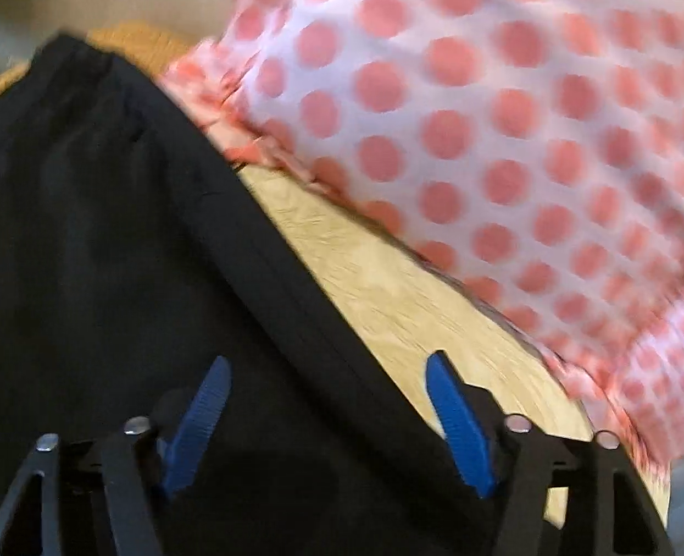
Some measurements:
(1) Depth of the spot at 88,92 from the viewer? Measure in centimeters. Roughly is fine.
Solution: around 17 cm
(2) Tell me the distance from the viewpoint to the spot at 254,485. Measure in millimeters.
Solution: around 124 mm
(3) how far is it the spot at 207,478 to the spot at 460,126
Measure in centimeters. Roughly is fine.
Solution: around 21 cm
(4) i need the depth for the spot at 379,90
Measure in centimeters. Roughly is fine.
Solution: around 16 cm
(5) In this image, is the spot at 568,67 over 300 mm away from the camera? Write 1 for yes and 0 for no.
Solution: 0
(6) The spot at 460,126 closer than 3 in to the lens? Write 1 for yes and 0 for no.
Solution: 0
